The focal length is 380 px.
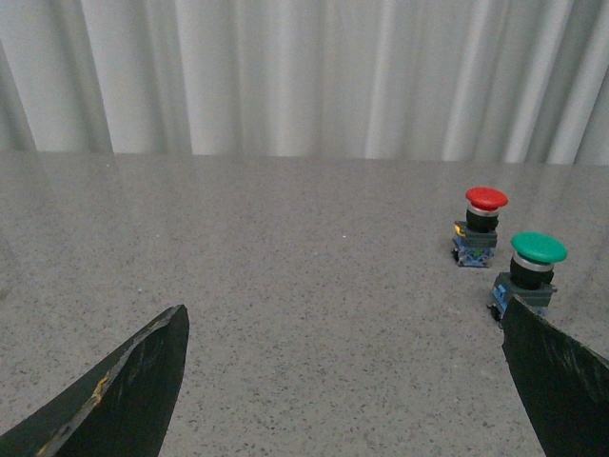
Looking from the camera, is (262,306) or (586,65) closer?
(262,306)

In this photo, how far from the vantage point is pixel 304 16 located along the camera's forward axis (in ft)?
1.941

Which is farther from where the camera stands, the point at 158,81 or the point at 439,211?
the point at 158,81

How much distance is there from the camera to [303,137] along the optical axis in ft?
2.235

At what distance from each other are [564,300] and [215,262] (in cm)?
33.3

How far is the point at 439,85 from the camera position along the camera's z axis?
0.640 m

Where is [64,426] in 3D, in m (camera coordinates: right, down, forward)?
(-0.038, 0.031, 0.060)

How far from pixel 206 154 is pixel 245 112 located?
4.06 inches

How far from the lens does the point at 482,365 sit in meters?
0.277

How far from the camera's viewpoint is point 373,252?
409 mm

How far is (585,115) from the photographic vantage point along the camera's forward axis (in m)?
0.636

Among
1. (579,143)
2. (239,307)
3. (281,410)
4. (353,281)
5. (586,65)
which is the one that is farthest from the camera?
(579,143)

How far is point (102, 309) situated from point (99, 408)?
0.298 meters

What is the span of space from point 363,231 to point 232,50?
39.9 centimetres

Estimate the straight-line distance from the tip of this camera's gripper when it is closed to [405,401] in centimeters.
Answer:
18.2

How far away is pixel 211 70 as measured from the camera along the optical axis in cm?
63.3

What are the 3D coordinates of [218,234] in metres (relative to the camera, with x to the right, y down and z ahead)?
(-0.099, 0.001, 0.441)

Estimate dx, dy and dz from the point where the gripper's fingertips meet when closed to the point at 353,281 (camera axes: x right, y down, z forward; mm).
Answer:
(38, 24, 263)

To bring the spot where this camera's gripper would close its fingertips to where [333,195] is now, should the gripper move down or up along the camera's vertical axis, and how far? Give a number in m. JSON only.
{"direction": "up", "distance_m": 0.076}

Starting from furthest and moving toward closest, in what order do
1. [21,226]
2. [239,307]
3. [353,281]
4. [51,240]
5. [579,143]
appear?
[579,143]
[21,226]
[51,240]
[353,281]
[239,307]

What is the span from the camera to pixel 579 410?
0.245ft

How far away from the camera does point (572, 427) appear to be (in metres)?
0.077

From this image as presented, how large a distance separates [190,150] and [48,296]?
423 millimetres

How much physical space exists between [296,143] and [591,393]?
64.6 cm

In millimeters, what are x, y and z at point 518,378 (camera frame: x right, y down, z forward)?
(53, 35, 93)

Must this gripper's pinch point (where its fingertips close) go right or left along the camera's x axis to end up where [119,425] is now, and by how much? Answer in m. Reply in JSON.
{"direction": "left", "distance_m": 0.043}

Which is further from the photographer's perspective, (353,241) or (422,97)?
(422,97)
